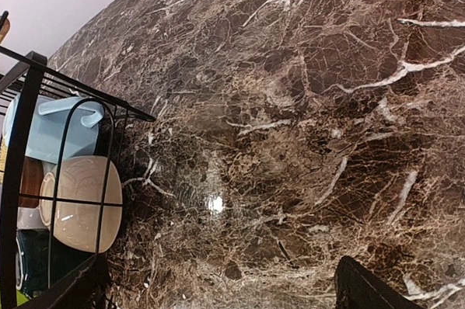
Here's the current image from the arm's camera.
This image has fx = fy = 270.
Answer left or right: which side of the beige bowl near 82,172 is the hand on in the photo? Format: JSON
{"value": "right"}
which direction should the gripper slide sideways so it gets farther from the rack near 30,79? Format: JSON
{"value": "right"}
does moving the beige bowl near 82,172 to the rack near 30,79 mean bringing it closer to the camera or farther from the camera? Format: JSON
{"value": "closer"}
For reaching the beige bowl near 82,172, does the rack near 30,79 go up or down in the picture? Format: JSON
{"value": "down"}
